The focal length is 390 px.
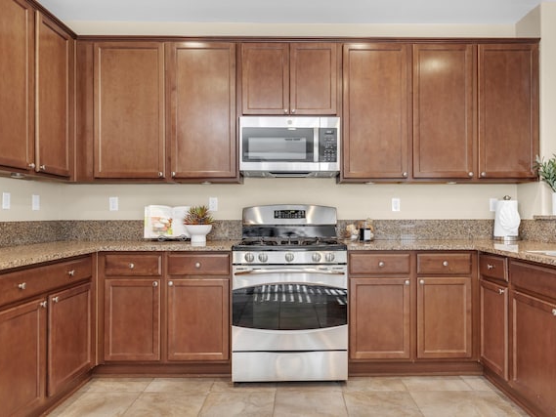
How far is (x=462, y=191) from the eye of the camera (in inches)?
129

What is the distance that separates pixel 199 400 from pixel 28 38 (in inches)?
97.0

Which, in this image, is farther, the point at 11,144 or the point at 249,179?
the point at 249,179

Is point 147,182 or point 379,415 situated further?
point 147,182

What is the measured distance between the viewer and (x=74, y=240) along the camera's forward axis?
129 inches

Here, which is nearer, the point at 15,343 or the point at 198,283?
the point at 15,343

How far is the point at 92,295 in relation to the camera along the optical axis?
271cm

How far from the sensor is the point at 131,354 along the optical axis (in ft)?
8.99

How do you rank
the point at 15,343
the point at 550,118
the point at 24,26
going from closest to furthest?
the point at 15,343
the point at 24,26
the point at 550,118

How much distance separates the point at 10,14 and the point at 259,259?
2.04 m

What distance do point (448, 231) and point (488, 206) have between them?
1.33ft

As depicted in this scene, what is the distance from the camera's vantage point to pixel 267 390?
8.54ft

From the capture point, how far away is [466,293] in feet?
8.85

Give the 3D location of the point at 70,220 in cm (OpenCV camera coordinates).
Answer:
(-171, 10, 332)

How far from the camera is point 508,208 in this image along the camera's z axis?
9.58ft

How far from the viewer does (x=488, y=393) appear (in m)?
2.50

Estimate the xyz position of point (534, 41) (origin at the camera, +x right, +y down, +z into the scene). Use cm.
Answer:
(195, -127, 292)

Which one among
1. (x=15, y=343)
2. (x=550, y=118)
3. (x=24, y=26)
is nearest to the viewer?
(x=15, y=343)

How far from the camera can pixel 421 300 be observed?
8.86 feet

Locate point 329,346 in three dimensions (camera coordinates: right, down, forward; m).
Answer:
(0.35, 0.93, 2.65)

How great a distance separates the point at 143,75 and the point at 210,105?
0.55 metres

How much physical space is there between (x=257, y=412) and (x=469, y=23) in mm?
3397

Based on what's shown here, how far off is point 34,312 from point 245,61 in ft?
6.96
